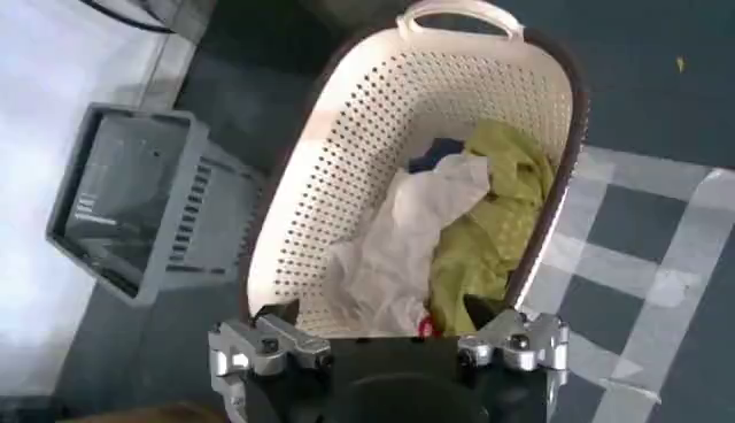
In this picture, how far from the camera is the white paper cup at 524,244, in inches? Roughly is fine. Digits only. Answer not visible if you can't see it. not visible
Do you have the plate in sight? No.
